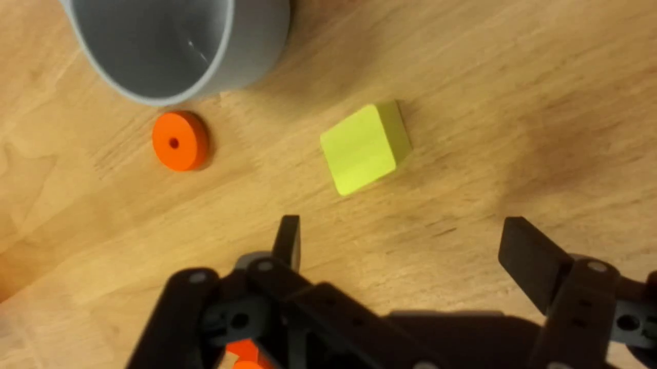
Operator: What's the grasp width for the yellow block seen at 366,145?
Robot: 3.8 centimeters
